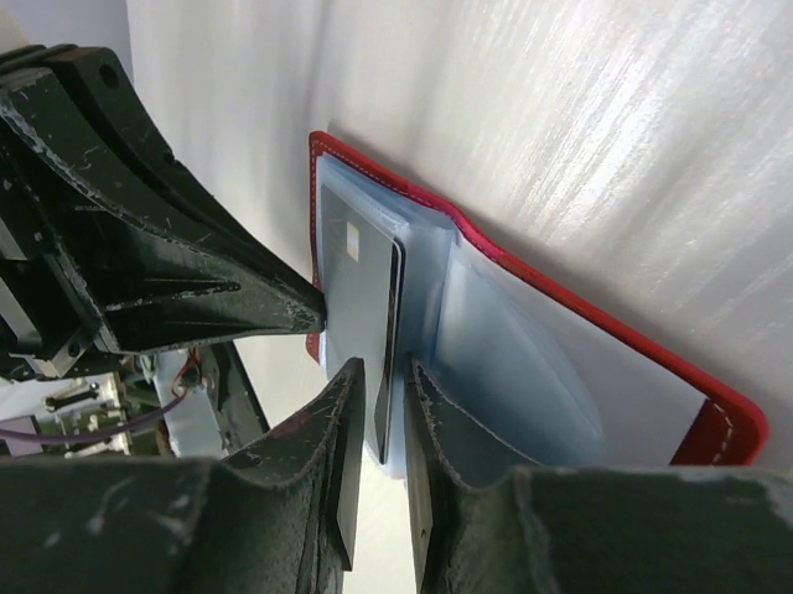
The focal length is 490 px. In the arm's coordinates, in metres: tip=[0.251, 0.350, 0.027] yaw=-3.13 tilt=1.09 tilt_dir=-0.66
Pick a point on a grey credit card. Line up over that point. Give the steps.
Grey credit card: pixel (362, 260)
Spot straight below the gripper: (385, 366)
Gap right in the picture ≈ -0.013 m
Gap up in the picture ≈ 0.031 m
Picture right, in the arm's axes = (cos(yaw), sin(yaw)) = (cos(-3.13), sin(-3.13)) = (-1.000, -0.012)
Picture up, in the arm's axes = (-sin(yaw), cos(yaw)) = (0.012, -1.000)
Move = gap right * picture right + gap up * picture up = -0.013 * (-1.000, -0.012) + 0.031 * (0.012, -1.000) = (0.013, -0.031) m
Target = tip + move = (0.251, 0.350) + (0.013, -0.031) = (0.264, 0.319) m
Distance to move = sqrt(0.013^2 + (-0.031)^2) = 0.034 m
Lined up already (within 0.02 m)? 0.034 >= 0.02, so no
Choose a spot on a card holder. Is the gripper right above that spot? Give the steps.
Card holder: pixel (565, 383)
Spot straight below the gripper: (385, 366)
Gap right in the picture ≈ 0.058 m
Gap up in the picture ≈ 0.016 m, after correcting for the viewing angle (in raw pixels, the point is below the landing spot)
Picture right, in the arm's axes = (cos(yaw), sin(yaw)) = (cos(-3.13), sin(-3.13)) = (-1.000, -0.012)
Picture up, in the arm's axes = (-sin(yaw), cos(yaw)) = (0.012, -1.000)
Move = gap right * picture right + gap up * picture up = 0.058 * (-1.000, -0.012) + 0.016 * (0.012, -1.000) = (-0.058, -0.017) m
Target = tip + move = (0.251, 0.350) + (-0.058, -0.017) = (0.193, 0.333) m
Distance to move = sqrt((-0.058)^2 + (-0.017)^2) = 0.060 m
Lined up (within 0.02 m)? 0.060 >= 0.02, so no
